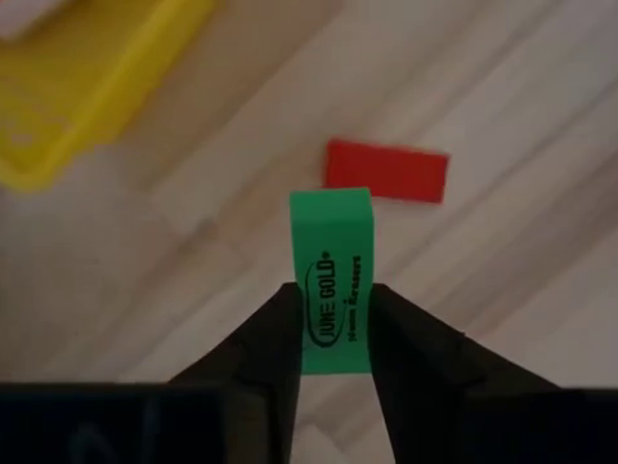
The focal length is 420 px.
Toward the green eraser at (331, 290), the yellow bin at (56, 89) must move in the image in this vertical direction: down.
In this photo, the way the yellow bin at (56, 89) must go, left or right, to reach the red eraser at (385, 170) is right.
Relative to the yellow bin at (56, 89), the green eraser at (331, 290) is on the right in the image.
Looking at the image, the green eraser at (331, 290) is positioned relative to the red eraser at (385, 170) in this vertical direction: down.
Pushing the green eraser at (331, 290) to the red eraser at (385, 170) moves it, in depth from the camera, farther
